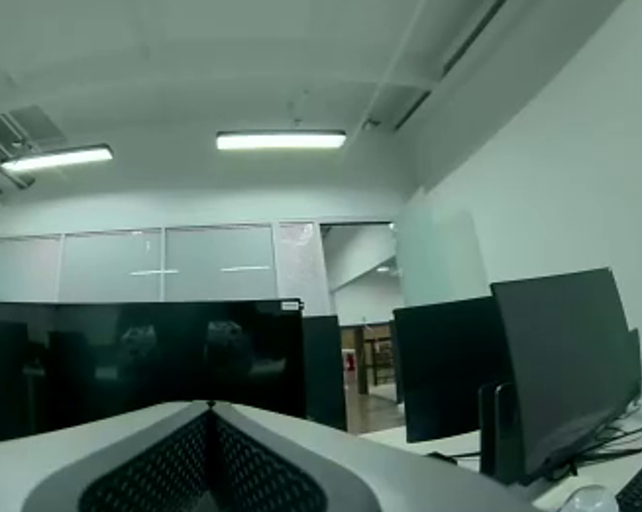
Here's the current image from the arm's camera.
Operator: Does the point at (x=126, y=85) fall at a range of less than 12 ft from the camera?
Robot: Yes.
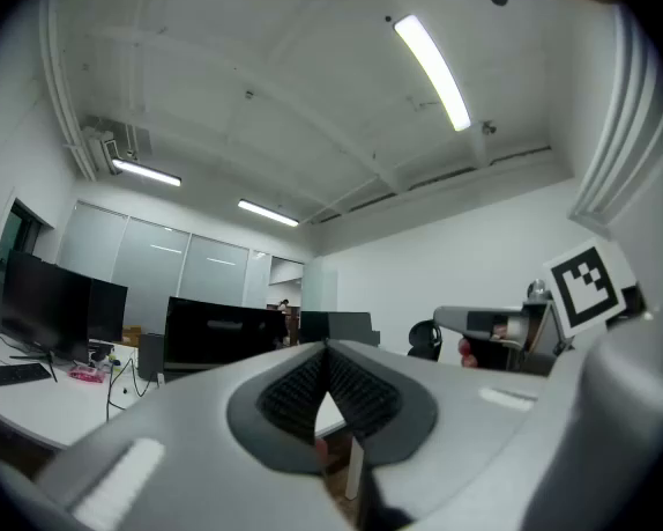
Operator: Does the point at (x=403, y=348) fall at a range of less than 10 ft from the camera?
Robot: Yes.
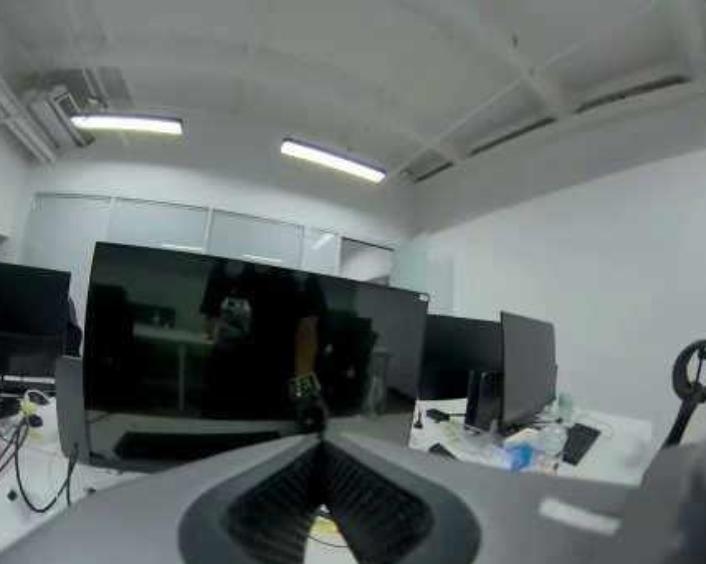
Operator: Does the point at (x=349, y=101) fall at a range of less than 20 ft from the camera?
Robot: Yes.
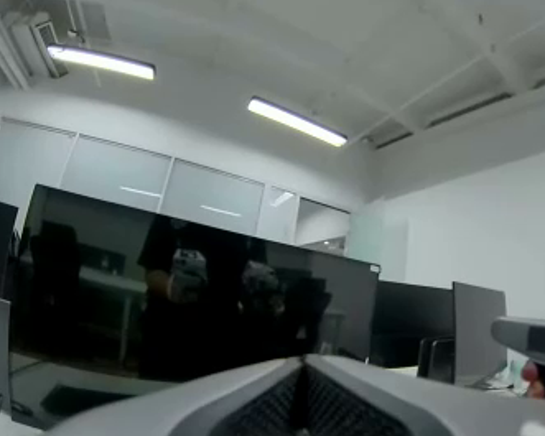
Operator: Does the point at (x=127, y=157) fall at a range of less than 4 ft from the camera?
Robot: No.
